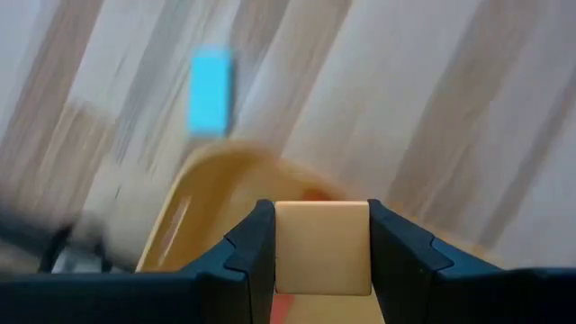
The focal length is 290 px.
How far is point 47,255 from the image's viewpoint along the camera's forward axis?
0.770 ft

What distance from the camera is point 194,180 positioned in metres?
0.238

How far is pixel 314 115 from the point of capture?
231mm

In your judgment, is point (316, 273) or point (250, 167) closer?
point (316, 273)

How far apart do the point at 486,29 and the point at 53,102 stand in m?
0.346

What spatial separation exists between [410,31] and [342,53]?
0.055 m

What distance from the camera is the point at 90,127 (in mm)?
235

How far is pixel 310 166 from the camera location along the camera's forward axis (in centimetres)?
23.6

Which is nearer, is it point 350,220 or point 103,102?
point 350,220

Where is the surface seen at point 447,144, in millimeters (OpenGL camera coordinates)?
(126, 16, -232)

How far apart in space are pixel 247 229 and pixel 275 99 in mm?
166

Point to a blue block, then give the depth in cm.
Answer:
(210, 91), 21.9 cm

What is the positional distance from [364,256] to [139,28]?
9.32 inches

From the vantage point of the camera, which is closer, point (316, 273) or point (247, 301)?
point (247, 301)

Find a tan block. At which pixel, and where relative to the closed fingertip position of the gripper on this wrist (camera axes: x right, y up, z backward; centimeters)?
(323, 259), offset (0.0, -1.0, 2.1)

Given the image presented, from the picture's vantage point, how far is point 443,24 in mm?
221

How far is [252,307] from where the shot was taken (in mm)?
64

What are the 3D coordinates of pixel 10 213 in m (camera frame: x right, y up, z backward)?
(-0.239, -0.042, -0.246)

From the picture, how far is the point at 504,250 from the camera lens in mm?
243
